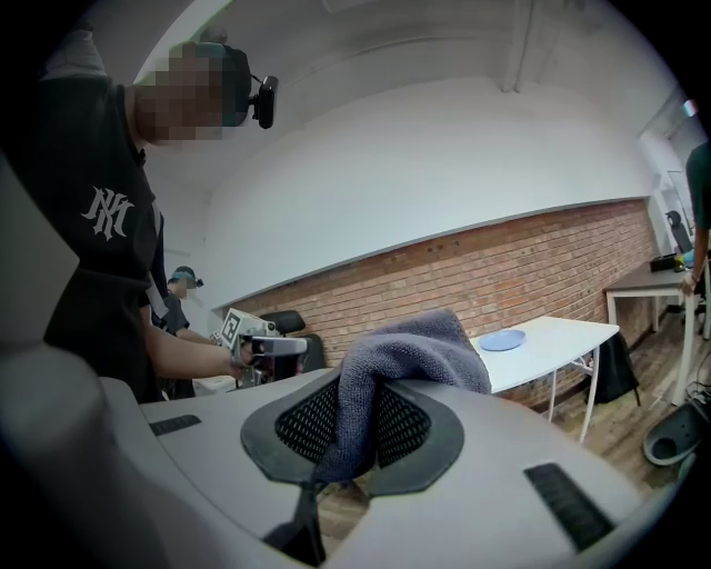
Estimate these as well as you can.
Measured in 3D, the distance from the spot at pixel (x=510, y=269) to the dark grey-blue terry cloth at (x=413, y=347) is 48.9 in.
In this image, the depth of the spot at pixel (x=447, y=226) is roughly 34.3 in.
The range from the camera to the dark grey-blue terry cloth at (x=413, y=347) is 3.2 in.
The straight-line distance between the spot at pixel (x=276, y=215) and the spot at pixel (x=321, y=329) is 40.4 in.
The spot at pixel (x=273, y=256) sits 49.4 in from the camera.
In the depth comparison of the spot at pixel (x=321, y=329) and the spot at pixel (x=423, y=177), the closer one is the spot at pixel (x=423, y=177).
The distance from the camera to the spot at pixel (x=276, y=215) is 50.8 in.
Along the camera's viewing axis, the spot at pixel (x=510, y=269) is 33.2 in out.
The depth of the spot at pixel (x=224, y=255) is 59.0 in.
